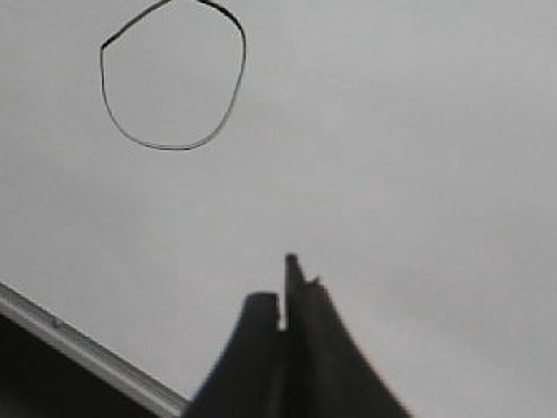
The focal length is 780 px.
[request] Please identify which of point (308, 257) and point (37, 106) is nearest the camera.
[reply] Point (308, 257)
[request] For point (549, 32) and point (350, 222), whose distance to the camera is larger?
[reply] Point (350, 222)
[request] Find the distance between point (521, 150) and the camera. [inches]
[reply] Approx. 14.4 inches
[request] Give me the direct distance from point (350, 222) to point (308, 257). [inches]
[reply] Approx. 1.2 inches
[request] What's the depth to point (356, 88) in inches?
[reply] Approx. 15.8 inches
